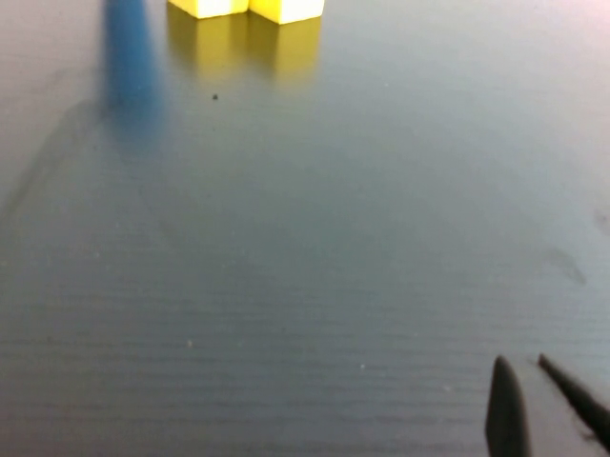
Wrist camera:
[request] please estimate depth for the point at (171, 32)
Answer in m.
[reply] Around 0.295 m
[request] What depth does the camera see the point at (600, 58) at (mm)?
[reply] Around 361 mm
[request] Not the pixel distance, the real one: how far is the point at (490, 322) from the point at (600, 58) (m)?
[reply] Around 0.263 m
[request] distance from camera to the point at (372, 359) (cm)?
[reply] Around 16.0 cm
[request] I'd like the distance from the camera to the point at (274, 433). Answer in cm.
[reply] Around 13.9 cm
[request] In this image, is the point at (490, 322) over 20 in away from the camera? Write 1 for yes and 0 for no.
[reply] 0
